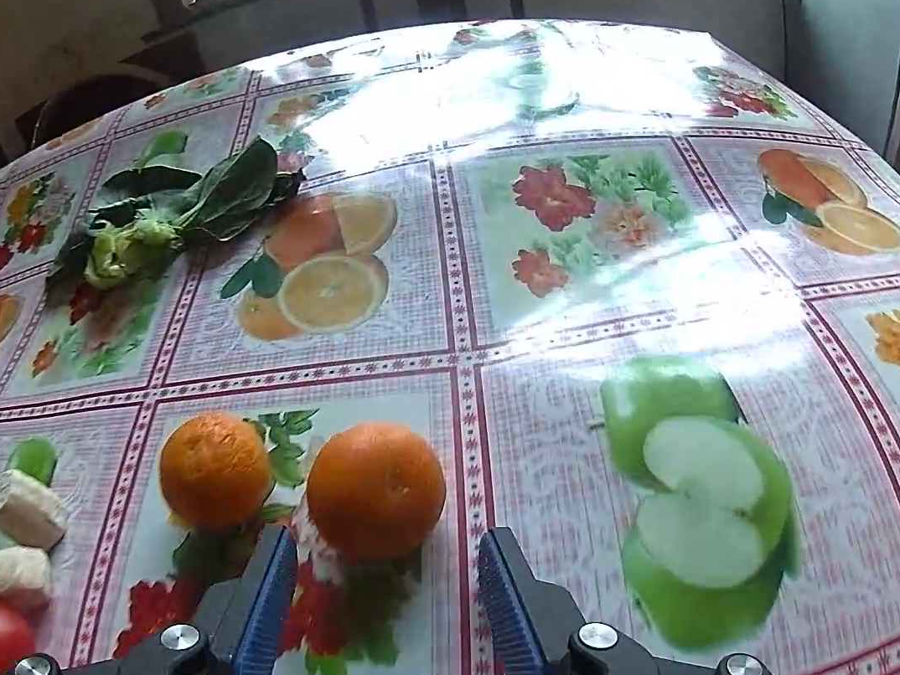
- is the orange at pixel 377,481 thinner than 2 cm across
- No.
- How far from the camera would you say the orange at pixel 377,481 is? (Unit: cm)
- 12.2 cm.
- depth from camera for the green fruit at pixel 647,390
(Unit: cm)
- 14.1 cm.
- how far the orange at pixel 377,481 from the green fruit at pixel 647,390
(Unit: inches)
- 3.4 in.
